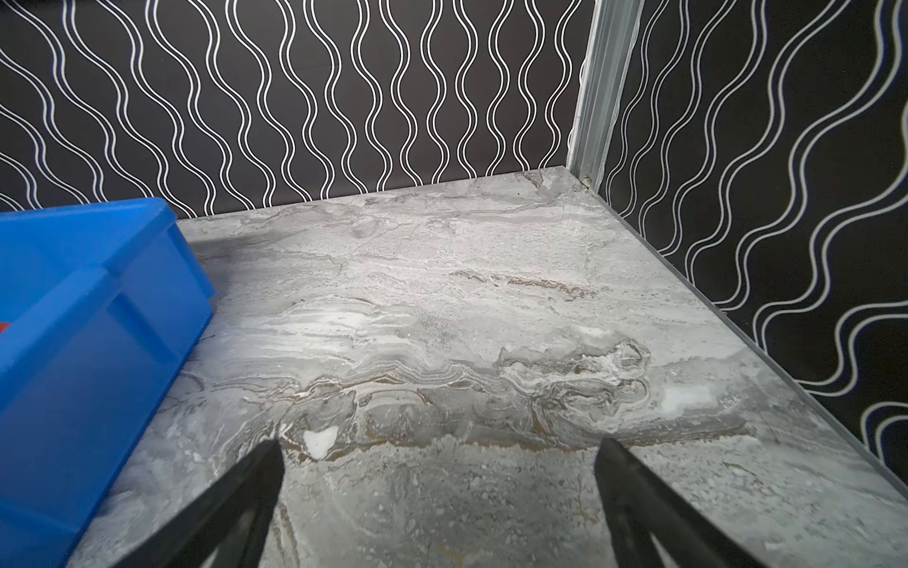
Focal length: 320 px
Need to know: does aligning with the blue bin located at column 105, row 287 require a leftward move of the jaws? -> Yes.
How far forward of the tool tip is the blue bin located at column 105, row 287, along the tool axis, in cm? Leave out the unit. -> 8.8
